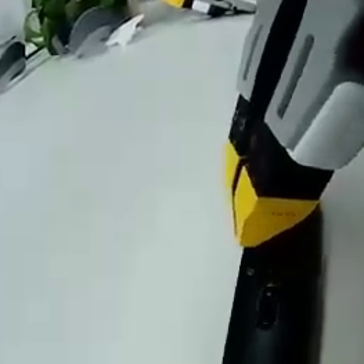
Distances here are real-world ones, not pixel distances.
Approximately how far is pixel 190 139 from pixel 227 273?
12.2cm

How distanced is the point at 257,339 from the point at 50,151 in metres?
0.264

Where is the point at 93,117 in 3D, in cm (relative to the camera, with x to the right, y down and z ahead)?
(-9.9, -7.2, 30.7)

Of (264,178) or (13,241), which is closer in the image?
(264,178)

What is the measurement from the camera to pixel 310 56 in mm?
63

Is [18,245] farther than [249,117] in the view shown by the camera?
Yes

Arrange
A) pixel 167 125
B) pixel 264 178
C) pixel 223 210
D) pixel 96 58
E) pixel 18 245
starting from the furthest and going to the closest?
1. pixel 96 58
2. pixel 167 125
3. pixel 18 245
4. pixel 223 210
5. pixel 264 178

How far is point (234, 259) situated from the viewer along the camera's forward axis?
0.504 ft

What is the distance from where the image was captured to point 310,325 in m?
0.115

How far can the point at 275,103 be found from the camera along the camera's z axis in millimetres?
81

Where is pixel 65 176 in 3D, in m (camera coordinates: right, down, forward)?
(-0.104, -0.008, 0.245)

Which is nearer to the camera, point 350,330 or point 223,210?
point 350,330

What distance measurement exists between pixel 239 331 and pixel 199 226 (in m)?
0.071

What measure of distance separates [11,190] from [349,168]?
30.0 centimetres

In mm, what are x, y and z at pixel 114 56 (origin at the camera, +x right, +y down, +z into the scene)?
(-123, -209, 449)

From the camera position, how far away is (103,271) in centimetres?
16.9

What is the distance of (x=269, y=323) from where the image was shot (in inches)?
4.47

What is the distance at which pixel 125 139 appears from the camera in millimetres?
259

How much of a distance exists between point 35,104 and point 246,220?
16.26 inches

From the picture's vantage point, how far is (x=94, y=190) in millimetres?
222

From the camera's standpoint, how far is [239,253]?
0.155m

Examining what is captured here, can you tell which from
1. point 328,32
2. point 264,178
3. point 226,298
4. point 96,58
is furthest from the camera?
point 96,58

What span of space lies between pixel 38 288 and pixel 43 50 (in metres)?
0.754
